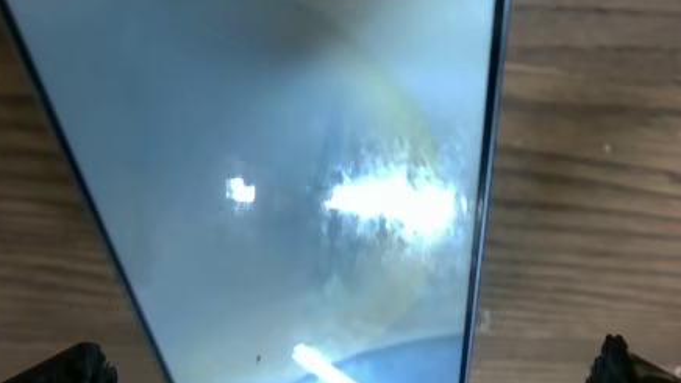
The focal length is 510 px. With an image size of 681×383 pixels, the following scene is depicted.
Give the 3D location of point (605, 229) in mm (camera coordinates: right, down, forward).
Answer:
(60, 8, 112)

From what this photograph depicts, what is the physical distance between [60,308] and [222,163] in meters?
0.066

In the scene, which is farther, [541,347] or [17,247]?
[541,347]

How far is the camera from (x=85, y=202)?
102mm

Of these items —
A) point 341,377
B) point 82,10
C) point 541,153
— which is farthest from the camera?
point 341,377

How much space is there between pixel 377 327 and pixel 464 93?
59 millimetres

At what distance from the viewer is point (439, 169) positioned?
0.092 metres

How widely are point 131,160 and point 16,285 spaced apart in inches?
2.15

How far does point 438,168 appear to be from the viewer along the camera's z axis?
9.2 cm

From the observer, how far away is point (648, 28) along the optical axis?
86 millimetres

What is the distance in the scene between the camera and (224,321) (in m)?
0.114

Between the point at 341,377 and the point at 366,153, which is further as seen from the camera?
the point at 341,377

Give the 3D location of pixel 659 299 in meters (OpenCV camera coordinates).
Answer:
(0.081, 0.027, 0.125)

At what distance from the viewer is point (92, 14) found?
75 millimetres

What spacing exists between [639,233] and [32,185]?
0.130 meters

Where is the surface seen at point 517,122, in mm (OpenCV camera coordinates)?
(34, -13, 97)

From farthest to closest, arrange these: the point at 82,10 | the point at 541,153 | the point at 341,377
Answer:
1. the point at 341,377
2. the point at 541,153
3. the point at 82,10

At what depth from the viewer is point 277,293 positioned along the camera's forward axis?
10.9 cm

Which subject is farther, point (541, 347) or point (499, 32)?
point (541, 347)

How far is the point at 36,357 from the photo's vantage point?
133mm

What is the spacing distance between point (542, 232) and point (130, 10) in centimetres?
9.2

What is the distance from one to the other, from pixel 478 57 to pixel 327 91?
2.5 cm

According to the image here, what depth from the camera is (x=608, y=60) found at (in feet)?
0.294
